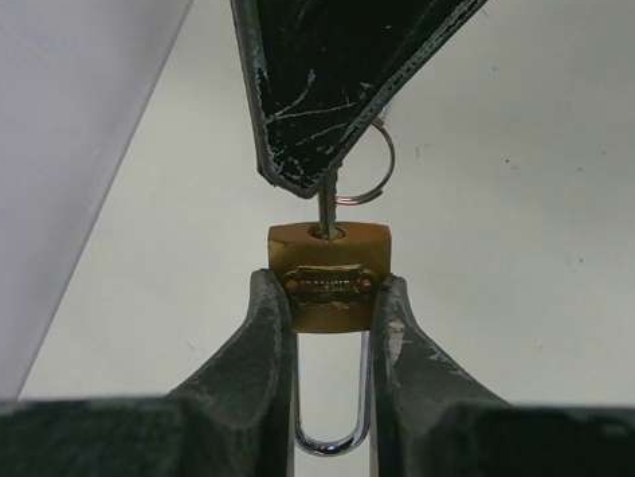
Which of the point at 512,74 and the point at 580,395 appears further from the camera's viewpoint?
the point at 512,74

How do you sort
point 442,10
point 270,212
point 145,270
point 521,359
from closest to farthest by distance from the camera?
point 442,10 < point 521,359 < point 270,212 < point 145,270

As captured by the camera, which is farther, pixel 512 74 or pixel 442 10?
pixel 512 74

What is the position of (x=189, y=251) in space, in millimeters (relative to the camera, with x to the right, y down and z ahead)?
(-138, 14, 644)

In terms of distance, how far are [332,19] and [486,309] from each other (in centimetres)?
37.5

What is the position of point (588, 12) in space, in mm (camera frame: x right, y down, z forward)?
(213, -177, 436)

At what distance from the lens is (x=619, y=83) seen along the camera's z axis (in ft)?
1.356

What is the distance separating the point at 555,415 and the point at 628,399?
407 millimetres

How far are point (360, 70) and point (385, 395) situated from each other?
6.4 centimetres

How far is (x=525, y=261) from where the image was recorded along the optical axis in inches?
17.03

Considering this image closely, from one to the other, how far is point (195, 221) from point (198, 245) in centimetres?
2.8

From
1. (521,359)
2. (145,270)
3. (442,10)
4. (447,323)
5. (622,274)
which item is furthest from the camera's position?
(145,270)

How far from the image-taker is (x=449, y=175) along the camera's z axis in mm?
481

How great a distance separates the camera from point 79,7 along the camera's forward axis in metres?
0.667

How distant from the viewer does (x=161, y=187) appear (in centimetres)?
69.5

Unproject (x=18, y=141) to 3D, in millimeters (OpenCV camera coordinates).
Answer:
(-343, -112, 677)

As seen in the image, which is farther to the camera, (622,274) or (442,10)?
(622,274)

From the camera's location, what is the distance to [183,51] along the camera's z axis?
72.3cm

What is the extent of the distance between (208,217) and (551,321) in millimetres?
373

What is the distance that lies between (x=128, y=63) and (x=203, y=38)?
0.105 meters

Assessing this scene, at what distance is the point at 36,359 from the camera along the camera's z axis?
77.6 cm

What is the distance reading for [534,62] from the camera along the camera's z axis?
454 millimetres

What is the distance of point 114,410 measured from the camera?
1.36 inches
